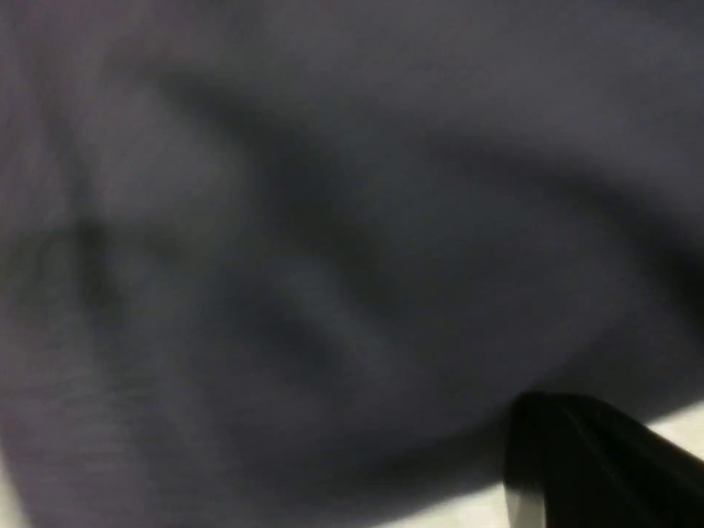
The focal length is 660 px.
0.09 m — is the point at (x=333, y=117) closer than that to the camera?

No.

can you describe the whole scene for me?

a dark grey, slightly purplish piece of fabric fills most of the view, with soft folds running across it. a pale surface shows along the bottom edge, and a black gripper part pokes in at the lower right. the whole picture is pretty blurry.

Report the depth value at the point near (x=279, y=257). Answer in meters.

0.14 m.

Let me know the depth of the point at (x=397, y=336). Answer in meters.

0.15 m.

Is it the point at (x=372, y=26) or the point at (x=376, y=477) that's farther from the camera?

The point at (x=376, y=477).

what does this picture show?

a blurry close-up of dark, wrinkled fabric on a pale surface, with a black gripper tip at the lower right.

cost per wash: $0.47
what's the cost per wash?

$0.47

